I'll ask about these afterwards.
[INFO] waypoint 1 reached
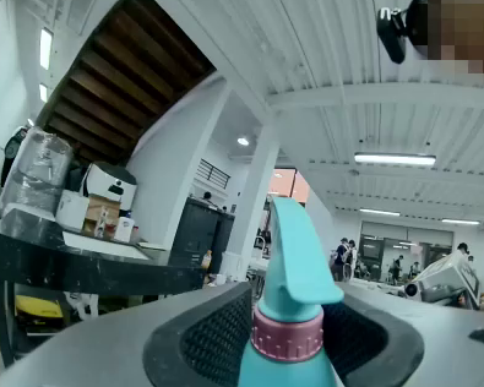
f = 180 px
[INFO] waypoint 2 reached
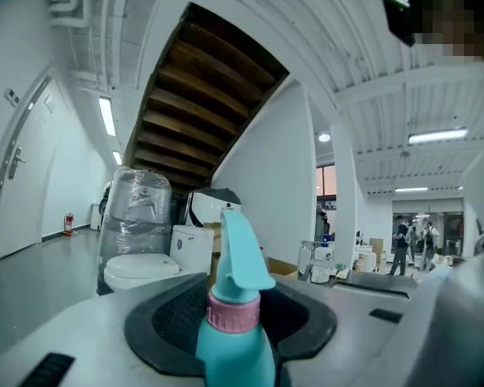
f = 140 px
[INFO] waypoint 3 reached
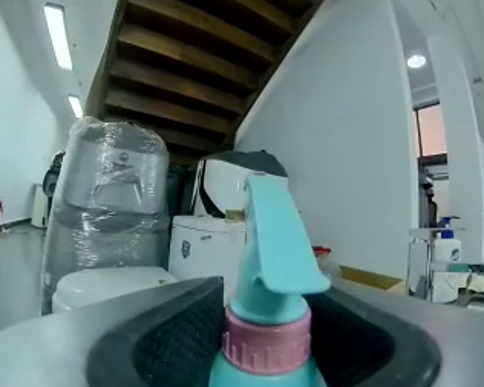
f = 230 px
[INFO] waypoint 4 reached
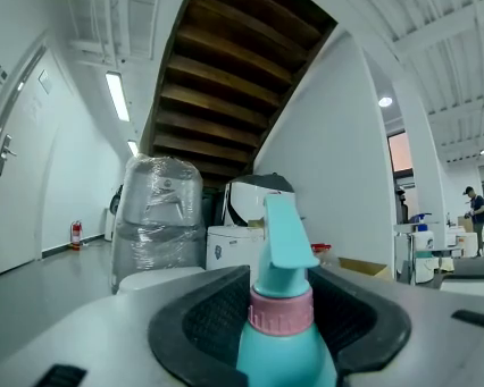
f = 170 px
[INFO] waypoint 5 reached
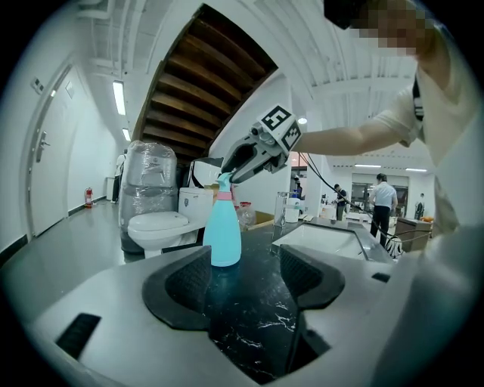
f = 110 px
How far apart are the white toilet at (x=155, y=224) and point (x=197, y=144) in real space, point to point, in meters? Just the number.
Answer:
1.78
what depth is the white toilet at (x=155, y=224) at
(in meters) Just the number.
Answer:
0.63
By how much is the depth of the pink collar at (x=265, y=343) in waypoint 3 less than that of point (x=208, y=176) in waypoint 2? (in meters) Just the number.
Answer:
2.19
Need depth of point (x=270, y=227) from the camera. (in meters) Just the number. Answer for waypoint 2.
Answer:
1.30
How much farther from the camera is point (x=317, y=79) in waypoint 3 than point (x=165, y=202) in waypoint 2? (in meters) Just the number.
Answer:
0.38
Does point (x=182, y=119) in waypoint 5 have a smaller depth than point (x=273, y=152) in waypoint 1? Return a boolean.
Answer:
true
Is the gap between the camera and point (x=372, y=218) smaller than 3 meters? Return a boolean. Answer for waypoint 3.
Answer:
true
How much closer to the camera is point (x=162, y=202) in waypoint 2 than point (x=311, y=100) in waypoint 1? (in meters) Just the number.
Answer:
0.85
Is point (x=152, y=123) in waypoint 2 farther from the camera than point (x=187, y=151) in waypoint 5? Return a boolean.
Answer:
false
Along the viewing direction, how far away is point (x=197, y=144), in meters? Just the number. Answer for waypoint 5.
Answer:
1.99
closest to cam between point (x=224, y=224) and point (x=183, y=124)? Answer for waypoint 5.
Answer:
point (x=224, y=224)
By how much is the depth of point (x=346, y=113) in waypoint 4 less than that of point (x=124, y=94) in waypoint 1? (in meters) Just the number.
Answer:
0.96
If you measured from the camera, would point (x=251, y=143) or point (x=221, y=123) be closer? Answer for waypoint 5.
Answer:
point (x=251, y=143)
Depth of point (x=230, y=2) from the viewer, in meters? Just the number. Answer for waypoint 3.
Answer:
1.27
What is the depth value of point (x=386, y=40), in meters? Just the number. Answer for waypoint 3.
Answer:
1.00
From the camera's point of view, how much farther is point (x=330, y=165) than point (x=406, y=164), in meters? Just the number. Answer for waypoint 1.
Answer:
0.94
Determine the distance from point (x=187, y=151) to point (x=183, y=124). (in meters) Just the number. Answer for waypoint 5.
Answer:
0.61
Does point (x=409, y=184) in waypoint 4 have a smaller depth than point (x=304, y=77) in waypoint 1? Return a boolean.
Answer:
false
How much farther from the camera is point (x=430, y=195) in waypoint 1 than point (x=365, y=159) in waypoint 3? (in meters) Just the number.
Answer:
1.86
